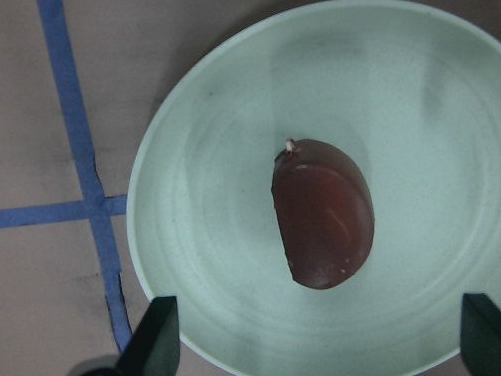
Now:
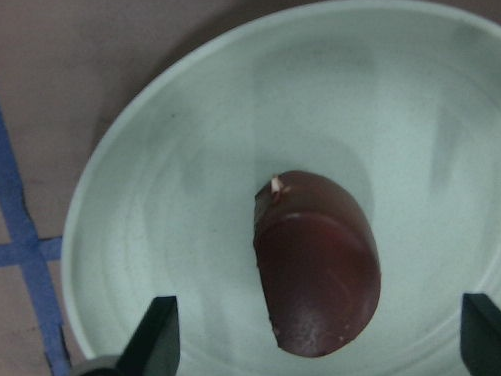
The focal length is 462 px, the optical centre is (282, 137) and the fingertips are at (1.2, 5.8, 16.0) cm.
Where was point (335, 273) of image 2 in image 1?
[336, 213]
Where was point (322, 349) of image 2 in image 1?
[328, 281]
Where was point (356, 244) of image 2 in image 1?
[352, 190]
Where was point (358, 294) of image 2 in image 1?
[355, 231]
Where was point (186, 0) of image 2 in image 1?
[220, 6]
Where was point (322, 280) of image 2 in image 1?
[325, 218]
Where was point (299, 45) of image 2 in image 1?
[307, 38]
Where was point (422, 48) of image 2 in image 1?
[403, 38]
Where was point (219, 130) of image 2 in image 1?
[246, 107]
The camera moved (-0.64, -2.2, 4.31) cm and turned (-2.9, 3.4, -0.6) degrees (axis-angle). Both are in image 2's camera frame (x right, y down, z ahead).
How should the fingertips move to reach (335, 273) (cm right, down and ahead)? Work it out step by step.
Match in image 1: (336, 213)
Lens distortion: small
Without the rotation = (336, 213) rotated by (2.9, -3.4, 0.6) degrees = (307, 189)
Shift in y = 189 - 273 = -84 px
Pixels from centre = 189 - 137 = 52 px
Depth = (focal length × move down - pixels from centre × move ahead) / shift = (462 × (-2.2) - 52 × 4.31) / (-84) = (-1016.4 - 224.12) / (-84) = -1240.52 / (-84) = 14.8 cm
Right of the camera = (x - centre x) × depth / focal length = (335 - 282) × 14.8 / 462 = 1.7 cm
Down from the camera = (y - centre y) × depth / focal length = (273 - 137) × 14.8 / 462 = 4.4 cm
Offset = (right, down, depth) - fingertips = (1.7, 4.4, 14.8) - (1.2, 5.8, 16.0) = (0.5, -1.4, -1.2) cm
If I closed now, would that point be between the fingertips? maybe
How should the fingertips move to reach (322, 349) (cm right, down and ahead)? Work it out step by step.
Match in image 1: (328, 281)
Lens distortion: small
Without the rotation = (328, 281) rotated by (2.9, -3.4, 0.6) degrees = (299, 256)
Shift in y = 256 - 349 = -93 px
Pixels from centre = 256 - 137 = 119 px
Depth = (focal length × move down - pixels from centre × move ahead) / shift = (462 × (-2.2) - 119 × 4.31) / (-93) = (-1016.4 - 512.89) / (-93) = -1529.29 / (-93) = 16.4 cm
Right of the camera = (x - centre x) × depth / focal length = (322 - 282) × 16.4 / 462 = 1.4 cm
Down from the camera = (y - centre y) × depth / focal length = (349 - 137) × 16.4 / 462 = 7.5 cm
Offset = (right, down, depth) - fingertips = (1.4, 7.5, 16.4) - (1.2, 5.8, 16.0) = (0.2, 1.7, 0.4) cm
If I closed now, would that point be between the fingertips? maybe
